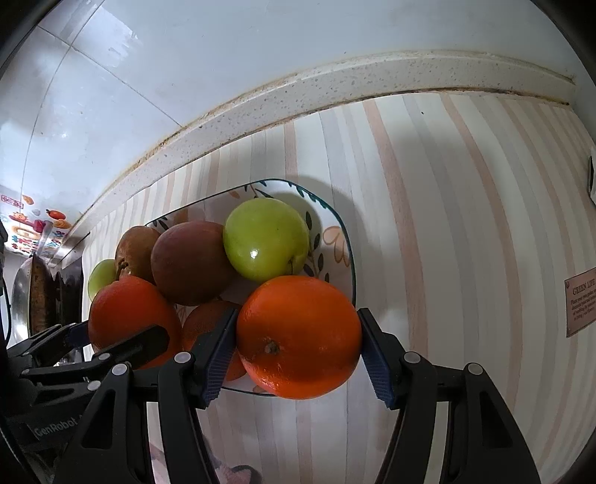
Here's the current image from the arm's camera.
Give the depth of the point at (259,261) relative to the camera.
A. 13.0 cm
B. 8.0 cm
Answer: A
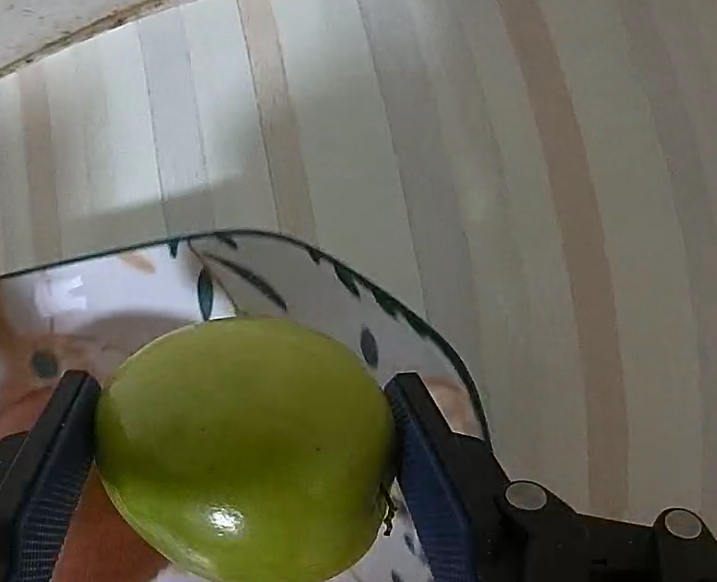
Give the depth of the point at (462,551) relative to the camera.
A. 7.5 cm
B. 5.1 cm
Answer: A
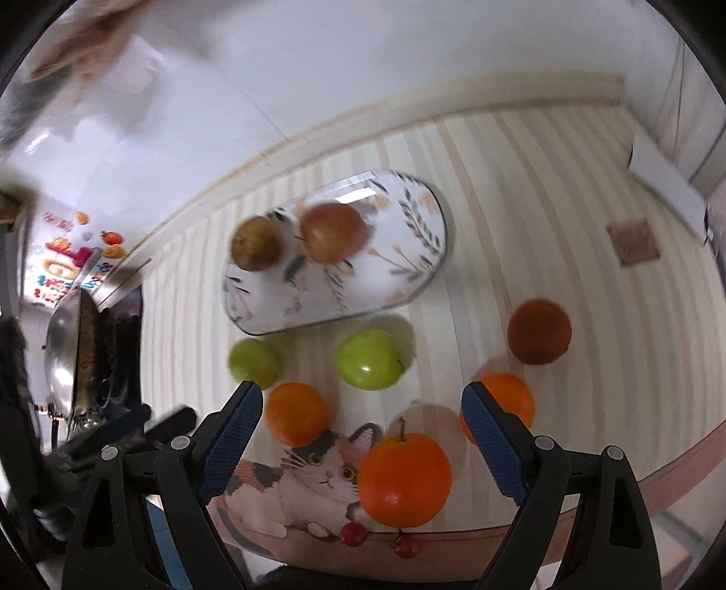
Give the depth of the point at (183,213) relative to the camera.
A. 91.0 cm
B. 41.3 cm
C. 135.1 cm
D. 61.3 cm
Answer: B
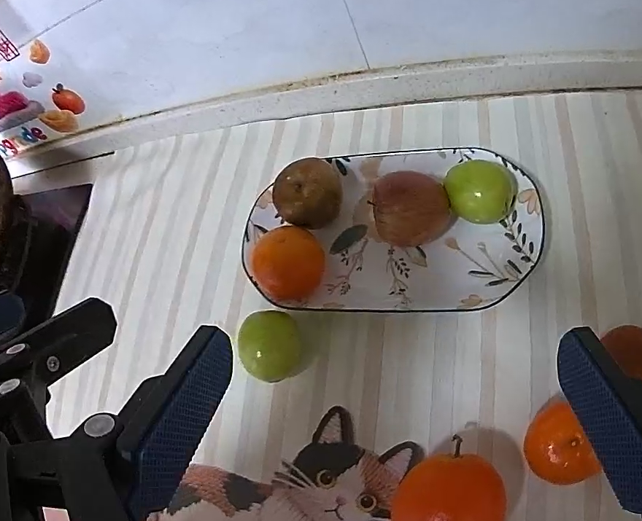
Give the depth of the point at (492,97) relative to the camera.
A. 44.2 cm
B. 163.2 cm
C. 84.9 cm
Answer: A
